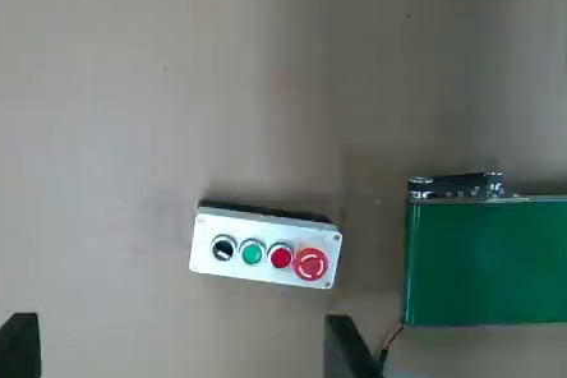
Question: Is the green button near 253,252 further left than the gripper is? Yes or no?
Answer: no

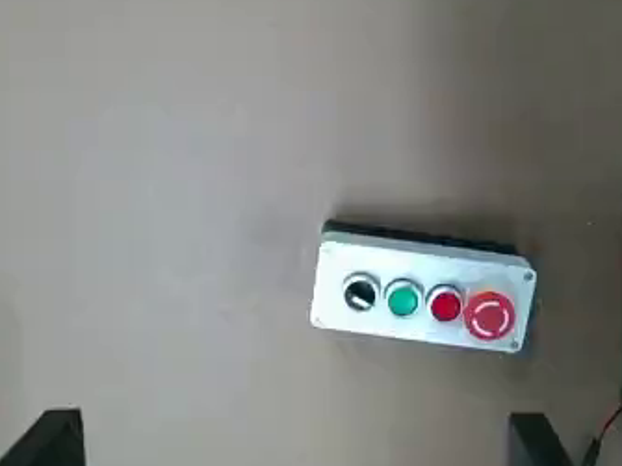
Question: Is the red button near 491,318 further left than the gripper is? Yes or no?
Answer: no

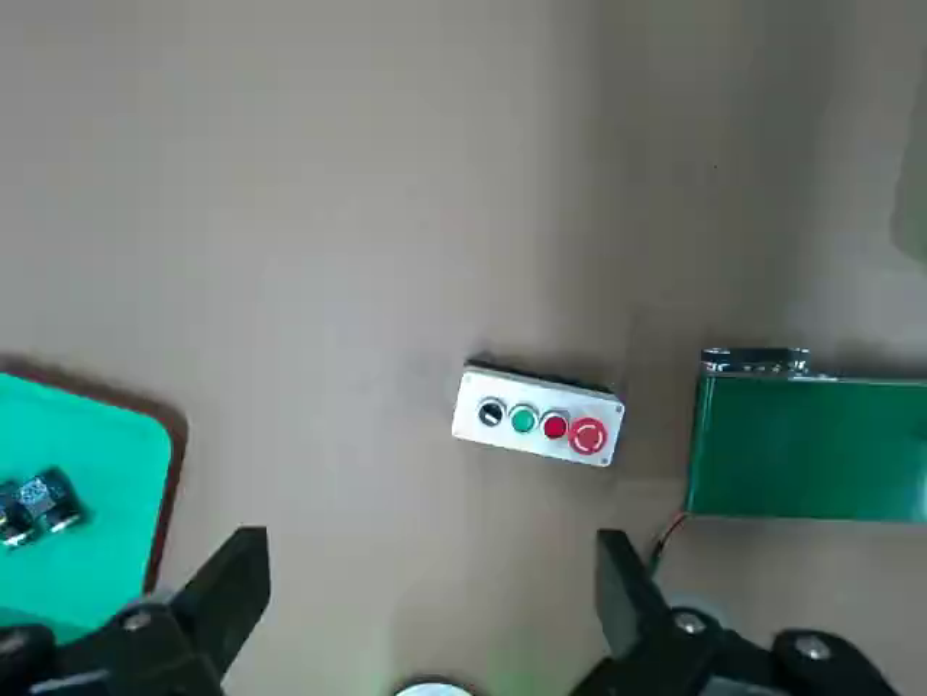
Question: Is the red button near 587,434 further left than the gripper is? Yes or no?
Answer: no

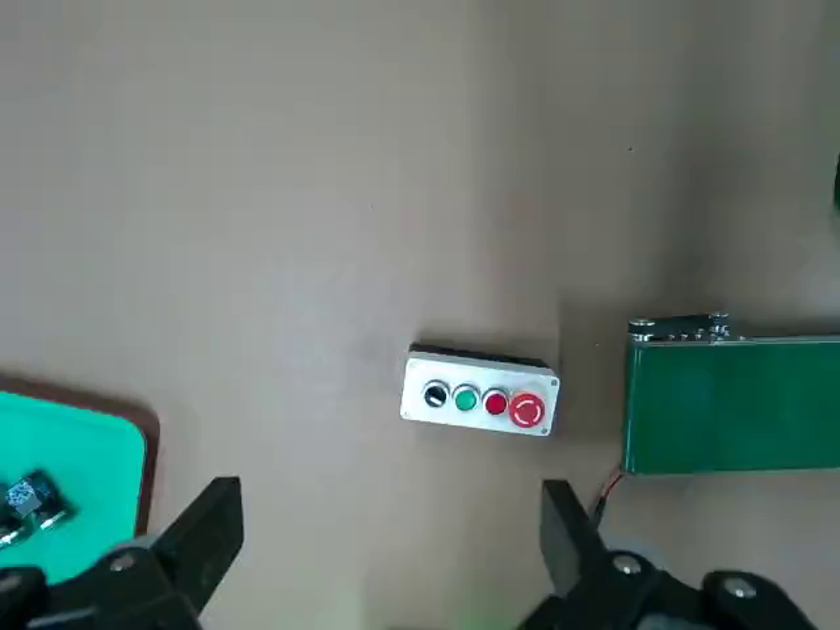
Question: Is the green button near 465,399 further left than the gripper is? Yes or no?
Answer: no

